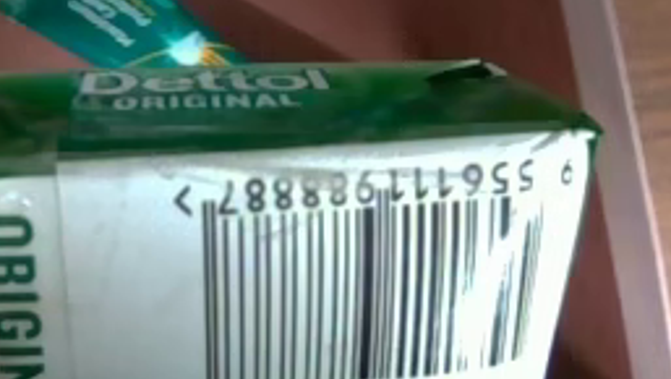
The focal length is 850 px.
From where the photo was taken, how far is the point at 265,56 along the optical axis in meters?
0.24

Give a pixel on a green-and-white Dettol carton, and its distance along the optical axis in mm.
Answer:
[236, 362], 62 mm

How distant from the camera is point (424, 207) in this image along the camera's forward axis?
0.06m

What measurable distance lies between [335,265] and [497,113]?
0.056 ft

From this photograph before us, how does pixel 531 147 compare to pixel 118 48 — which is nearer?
pixel 531 147

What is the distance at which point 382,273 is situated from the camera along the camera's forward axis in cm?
6.2

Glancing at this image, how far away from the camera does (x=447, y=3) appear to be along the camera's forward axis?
236 millimetres

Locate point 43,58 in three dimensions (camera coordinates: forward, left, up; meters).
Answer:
(0.221, 0.079, 0.035)

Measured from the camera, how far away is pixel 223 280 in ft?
0.19

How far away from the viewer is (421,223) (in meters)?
0.06

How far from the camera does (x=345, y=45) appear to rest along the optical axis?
254 millimetres

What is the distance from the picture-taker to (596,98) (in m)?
0.18

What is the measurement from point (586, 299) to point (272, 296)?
0.517 feet

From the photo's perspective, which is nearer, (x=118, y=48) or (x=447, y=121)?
(x=447, y=121)

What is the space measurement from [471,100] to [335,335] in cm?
2.1

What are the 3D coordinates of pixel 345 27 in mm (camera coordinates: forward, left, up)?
(254, -2, 48)
